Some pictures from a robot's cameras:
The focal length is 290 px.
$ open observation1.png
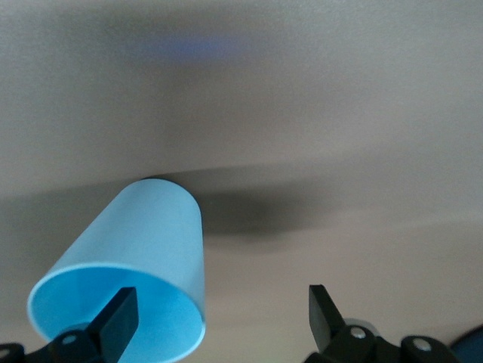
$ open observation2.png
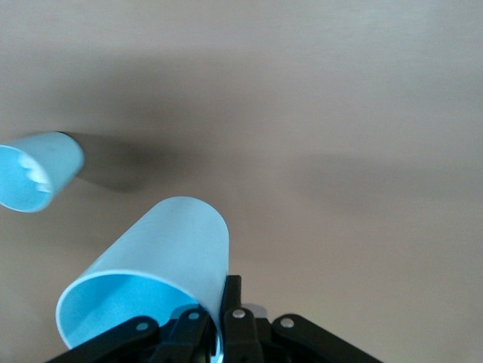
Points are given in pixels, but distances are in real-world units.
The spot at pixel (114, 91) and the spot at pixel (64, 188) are 16.2 cm apart.
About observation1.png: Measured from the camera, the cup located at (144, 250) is 12.8 cm away.
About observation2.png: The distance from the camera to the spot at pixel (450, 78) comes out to 30.7 cm.
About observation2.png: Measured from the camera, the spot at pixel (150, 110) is 34.5 cm away.
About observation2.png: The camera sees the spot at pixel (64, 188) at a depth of 40.2 cm.
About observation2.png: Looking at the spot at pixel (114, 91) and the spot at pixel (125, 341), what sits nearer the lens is the spot at pixel (125, 341).
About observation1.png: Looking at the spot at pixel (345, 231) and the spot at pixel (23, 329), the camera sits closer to the spot at pixel (345, 231).
